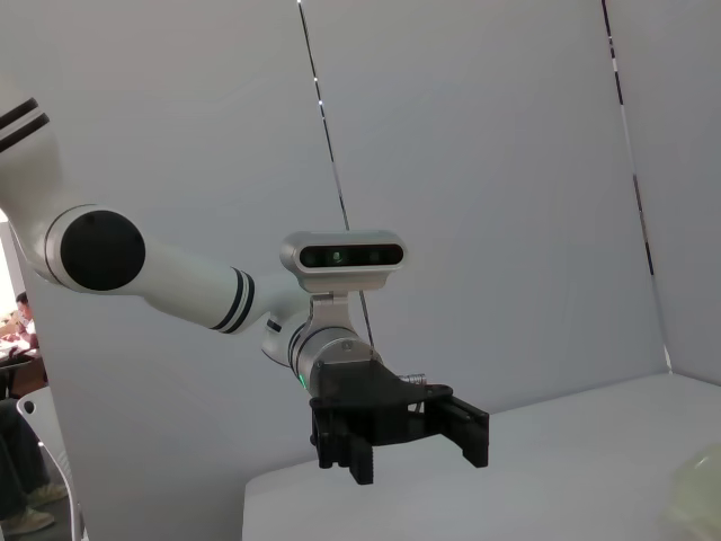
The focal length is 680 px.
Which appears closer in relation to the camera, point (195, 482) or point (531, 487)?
point (531, 487)

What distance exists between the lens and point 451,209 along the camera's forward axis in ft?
3.051

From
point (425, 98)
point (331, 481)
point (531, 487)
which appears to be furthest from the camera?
point (425, 98)

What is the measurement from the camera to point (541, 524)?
1.966ft

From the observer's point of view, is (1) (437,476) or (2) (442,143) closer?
(1) (437,476)

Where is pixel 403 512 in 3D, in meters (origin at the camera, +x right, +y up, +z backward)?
(0.035, -0.239, -0.682)

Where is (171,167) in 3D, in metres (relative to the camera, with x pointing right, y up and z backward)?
(-0.251, 0.134, -0.877)

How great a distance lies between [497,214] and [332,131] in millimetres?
251

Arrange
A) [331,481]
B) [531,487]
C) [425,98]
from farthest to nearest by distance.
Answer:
[425,98]
[331,481]
[531,487]

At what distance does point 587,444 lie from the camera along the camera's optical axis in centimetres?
76.2

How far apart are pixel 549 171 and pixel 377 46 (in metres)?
0.286

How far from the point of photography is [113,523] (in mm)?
886

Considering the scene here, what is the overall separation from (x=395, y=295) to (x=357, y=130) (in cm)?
22.9

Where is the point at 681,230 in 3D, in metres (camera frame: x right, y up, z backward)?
(0.397, 0.053, -0.875)

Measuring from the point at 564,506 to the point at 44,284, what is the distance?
65.9 cm

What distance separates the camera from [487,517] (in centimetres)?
63.4

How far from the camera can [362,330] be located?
0.931 metres

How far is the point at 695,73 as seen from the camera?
781mm

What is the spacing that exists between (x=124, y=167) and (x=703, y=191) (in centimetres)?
70.8

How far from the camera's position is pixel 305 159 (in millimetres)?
899

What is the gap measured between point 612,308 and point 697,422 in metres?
0.229

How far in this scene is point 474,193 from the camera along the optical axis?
93.1 cm

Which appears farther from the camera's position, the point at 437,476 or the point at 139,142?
the point at 139,142
